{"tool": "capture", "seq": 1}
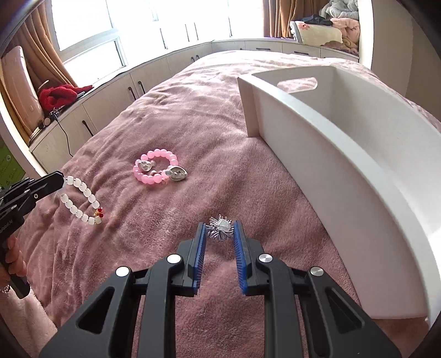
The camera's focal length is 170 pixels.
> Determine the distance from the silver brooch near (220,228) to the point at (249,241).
1.1in
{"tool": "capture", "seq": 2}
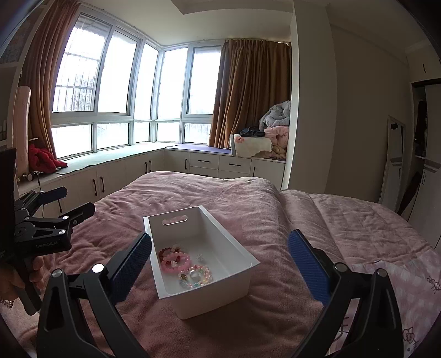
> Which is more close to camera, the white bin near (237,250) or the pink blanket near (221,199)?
The white bin
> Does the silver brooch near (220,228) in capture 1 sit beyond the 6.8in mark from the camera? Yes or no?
No
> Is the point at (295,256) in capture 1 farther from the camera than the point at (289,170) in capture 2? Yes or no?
No
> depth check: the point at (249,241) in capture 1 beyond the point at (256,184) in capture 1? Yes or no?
No
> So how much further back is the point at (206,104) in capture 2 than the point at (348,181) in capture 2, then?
37.8in
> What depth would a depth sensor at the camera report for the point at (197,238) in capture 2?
20.3in
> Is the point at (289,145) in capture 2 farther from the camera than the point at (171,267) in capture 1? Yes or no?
Yes
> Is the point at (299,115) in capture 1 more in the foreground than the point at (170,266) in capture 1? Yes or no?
No
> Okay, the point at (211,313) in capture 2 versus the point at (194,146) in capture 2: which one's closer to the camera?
The point at (211,313) in capture 2
